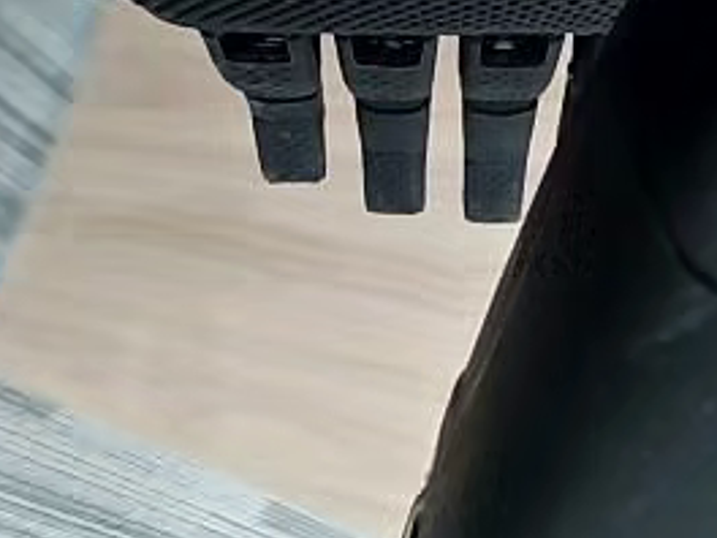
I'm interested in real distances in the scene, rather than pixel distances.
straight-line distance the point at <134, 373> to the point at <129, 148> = 17 cm
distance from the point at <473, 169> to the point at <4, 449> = 71 cm
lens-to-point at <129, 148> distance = 60 cm
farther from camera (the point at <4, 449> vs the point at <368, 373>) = the point at <4, 449>
